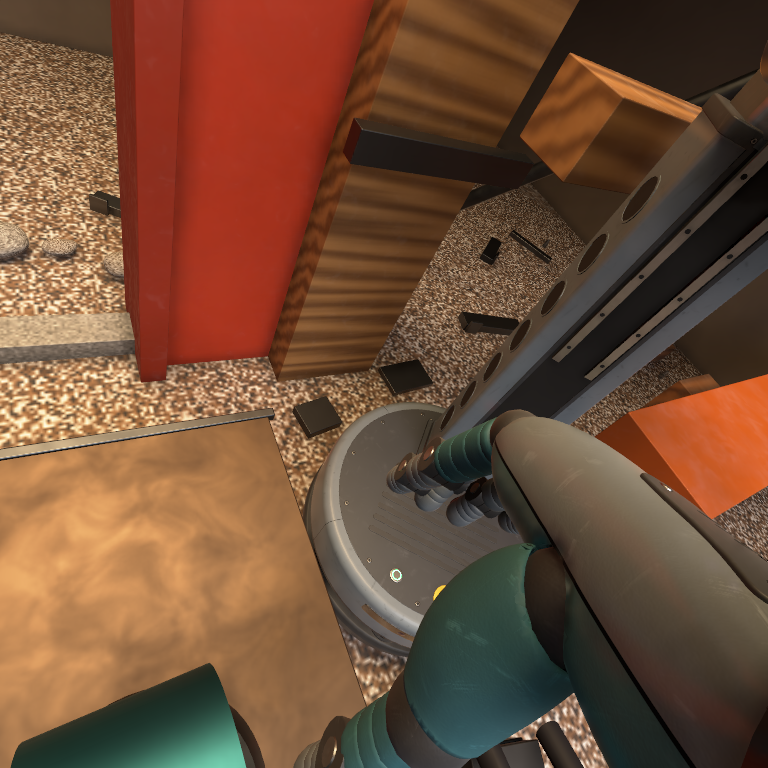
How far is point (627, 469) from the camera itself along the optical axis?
0.341 feet

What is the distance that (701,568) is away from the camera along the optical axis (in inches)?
2.89

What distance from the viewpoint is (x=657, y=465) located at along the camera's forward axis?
2.123ft

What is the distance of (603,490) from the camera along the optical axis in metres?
0.094

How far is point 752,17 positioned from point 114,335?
2.423 meters

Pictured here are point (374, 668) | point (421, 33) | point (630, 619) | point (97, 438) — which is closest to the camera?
point (630, 619)

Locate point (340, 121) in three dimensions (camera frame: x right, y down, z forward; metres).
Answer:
(-0.068, -0.412, 0.719)

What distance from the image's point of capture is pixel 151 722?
0.224 m

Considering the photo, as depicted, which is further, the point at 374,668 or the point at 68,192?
the point at 68,192

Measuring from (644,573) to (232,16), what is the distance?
72.3 centimetres

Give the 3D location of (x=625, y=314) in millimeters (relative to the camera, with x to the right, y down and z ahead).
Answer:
(285, -82, 541)

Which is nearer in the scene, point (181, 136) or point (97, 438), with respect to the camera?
point (97, 438)

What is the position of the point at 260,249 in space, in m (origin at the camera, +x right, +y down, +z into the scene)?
(-0.234, -0.255, 0.869)

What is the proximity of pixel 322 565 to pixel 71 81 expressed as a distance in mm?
1791

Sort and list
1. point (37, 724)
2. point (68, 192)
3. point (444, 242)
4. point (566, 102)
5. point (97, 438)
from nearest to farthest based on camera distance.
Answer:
point (37, 724) < point (97, 438) < point (566, 102) < point (68, 192) < point (444, 242)

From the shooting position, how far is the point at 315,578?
46.5 cm

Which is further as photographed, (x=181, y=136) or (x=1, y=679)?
(x=181, y=136)

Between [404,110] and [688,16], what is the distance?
2.031m

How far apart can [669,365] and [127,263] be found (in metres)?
1.992

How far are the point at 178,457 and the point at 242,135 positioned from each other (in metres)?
0.490

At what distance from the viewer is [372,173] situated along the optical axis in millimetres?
735

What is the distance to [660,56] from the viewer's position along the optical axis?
1974mm

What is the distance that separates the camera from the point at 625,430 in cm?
68.0
